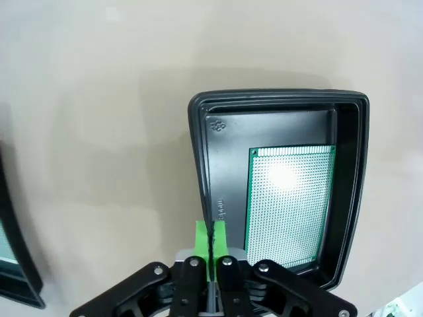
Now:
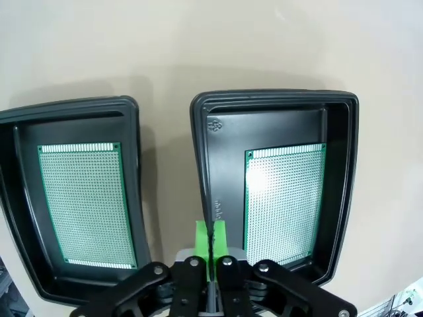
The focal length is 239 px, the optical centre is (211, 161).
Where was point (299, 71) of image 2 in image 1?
[131, 77]
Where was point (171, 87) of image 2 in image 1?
[21, 114]
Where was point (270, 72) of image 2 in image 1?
[98, 85]
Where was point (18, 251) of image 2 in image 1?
out of view
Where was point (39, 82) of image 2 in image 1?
out of view
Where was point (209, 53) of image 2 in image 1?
[45, 77]
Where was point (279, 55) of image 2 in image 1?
[107, 63]
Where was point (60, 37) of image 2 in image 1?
out of view
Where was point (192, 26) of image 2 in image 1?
[33, 55]
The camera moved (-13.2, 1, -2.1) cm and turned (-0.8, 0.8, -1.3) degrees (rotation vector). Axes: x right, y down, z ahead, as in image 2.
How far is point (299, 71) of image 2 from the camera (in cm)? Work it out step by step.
Same point in image 1: (131, 77)
Lens distortion: too large to triangulate
Depth ≈ 17.9 cm
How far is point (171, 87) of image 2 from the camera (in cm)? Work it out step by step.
Same point in image 1: (21, 114)
Lens distortion: too large to triangulate
Depth ≈ 17.1 cm
